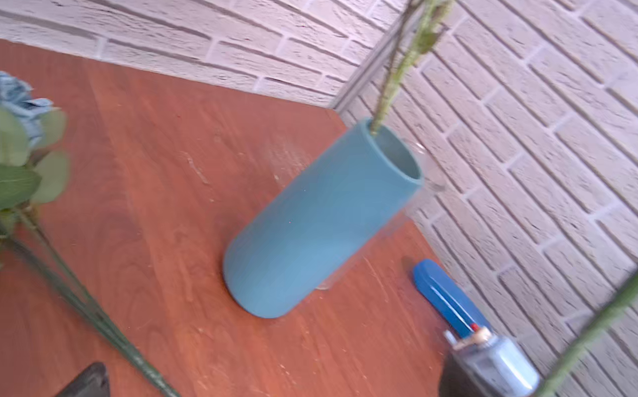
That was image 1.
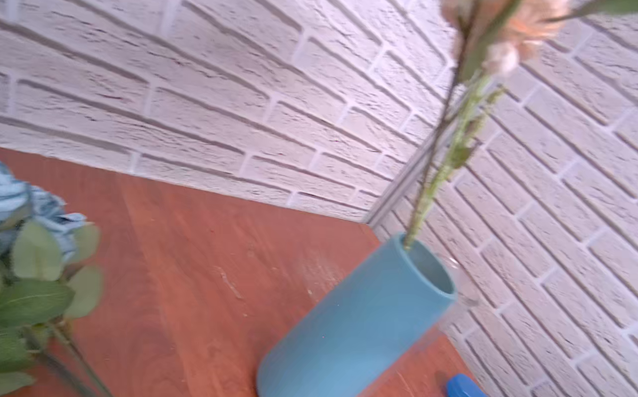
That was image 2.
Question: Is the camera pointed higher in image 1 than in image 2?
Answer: no

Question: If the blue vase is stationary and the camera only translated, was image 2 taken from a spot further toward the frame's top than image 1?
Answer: yes

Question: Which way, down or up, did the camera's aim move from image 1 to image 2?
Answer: up

